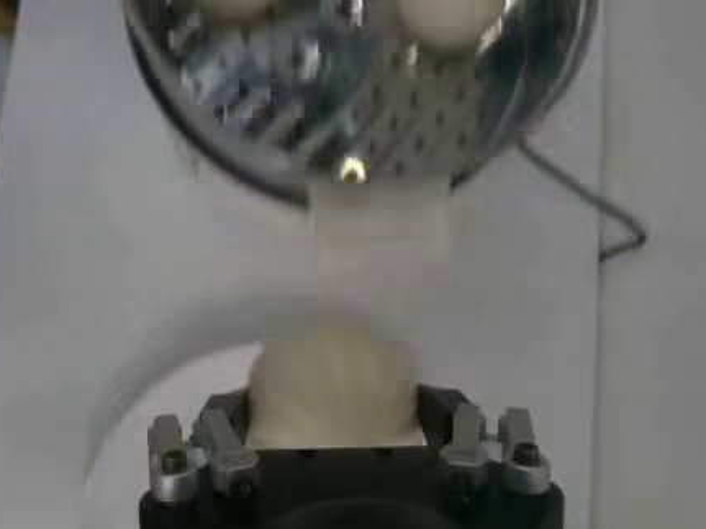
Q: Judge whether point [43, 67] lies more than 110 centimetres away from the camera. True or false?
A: false
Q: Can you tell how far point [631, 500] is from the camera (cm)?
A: About 51.1 centimetres from the camera.
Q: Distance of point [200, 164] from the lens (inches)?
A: Depth: 19.8 inches.
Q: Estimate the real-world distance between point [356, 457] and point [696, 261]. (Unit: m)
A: About 0.423 metres apart.
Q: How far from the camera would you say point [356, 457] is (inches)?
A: Roughly 6.7 inches.
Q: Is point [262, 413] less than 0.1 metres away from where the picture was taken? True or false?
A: false
